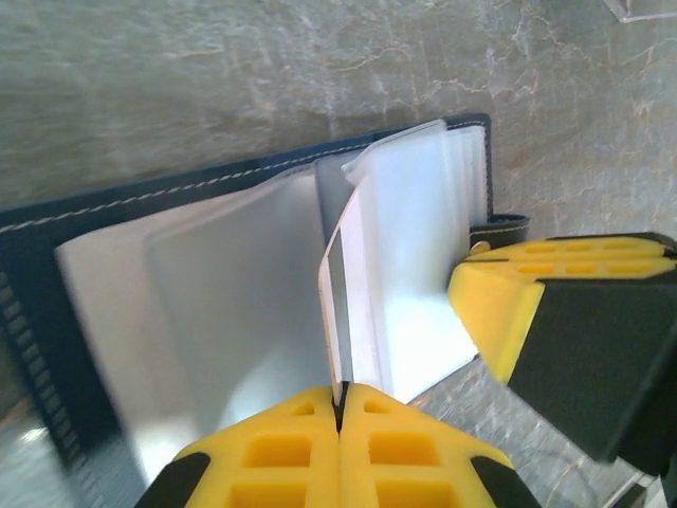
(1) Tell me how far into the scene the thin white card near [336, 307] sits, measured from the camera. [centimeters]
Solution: It's roughly 13 cm from the lens.
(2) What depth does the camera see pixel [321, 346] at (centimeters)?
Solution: I'd say 13 cm.
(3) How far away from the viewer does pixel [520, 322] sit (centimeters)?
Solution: About 12 cm from the camera.
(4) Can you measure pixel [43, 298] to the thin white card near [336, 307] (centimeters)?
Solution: Around 7 cm.
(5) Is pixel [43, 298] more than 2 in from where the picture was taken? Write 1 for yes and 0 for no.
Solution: 1
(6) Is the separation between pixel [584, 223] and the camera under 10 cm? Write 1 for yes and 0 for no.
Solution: 0
